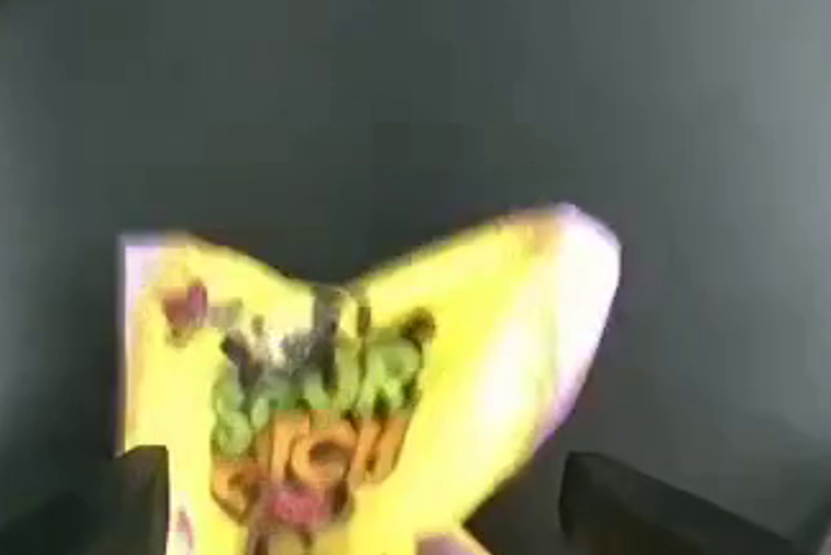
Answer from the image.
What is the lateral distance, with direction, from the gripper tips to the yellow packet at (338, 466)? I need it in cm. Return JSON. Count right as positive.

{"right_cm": -0.5}

